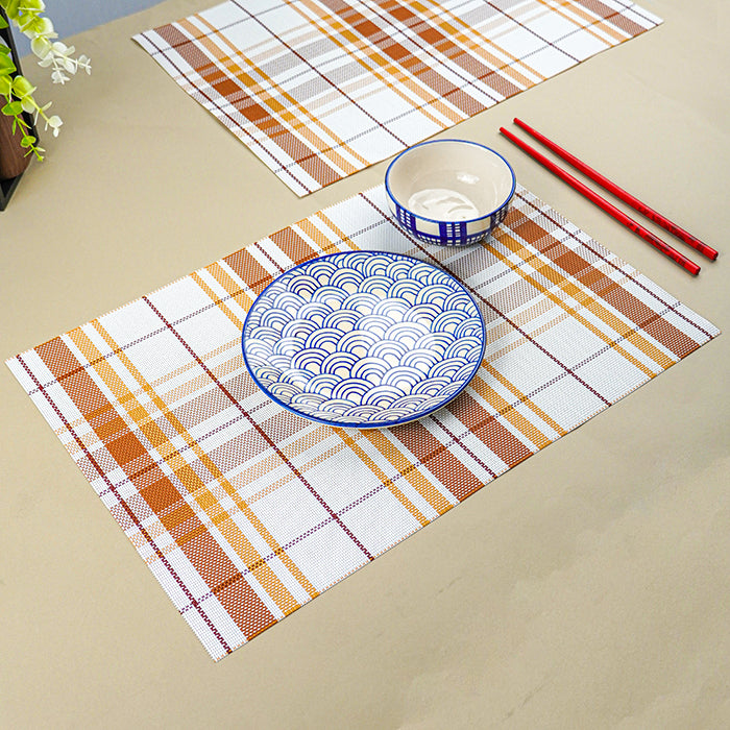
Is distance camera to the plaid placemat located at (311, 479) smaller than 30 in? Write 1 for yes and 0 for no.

0

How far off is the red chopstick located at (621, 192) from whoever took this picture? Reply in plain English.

The red chopstick located at (621, 192) sits about 43.2 in away.

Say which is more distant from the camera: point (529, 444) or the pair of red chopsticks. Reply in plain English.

The pair of red chopsticks lies farther out.

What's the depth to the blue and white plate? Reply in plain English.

Depth: 37.9 in.

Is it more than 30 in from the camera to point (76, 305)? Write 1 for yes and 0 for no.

1

